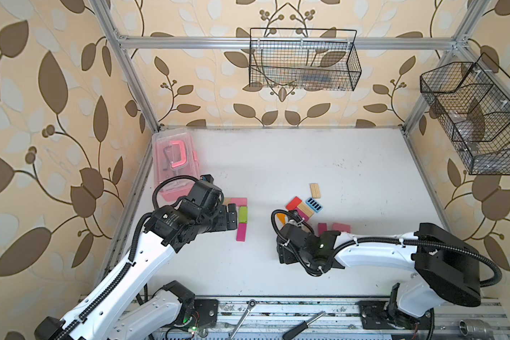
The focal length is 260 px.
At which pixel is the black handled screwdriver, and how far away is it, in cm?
(304, 326), 72.6 cm
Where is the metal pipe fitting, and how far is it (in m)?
(476, 327), 0.694 m
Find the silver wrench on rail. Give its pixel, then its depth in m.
(252, 304), 0.773 m
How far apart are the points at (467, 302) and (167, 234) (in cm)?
53.2
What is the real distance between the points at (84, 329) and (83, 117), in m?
0.62
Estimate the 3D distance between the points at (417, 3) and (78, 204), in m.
1.20
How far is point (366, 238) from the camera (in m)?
0.56
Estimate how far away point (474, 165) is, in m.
0.67
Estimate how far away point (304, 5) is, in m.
0.85
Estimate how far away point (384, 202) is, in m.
0.99
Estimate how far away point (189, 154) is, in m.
0.98
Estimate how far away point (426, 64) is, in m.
1.01
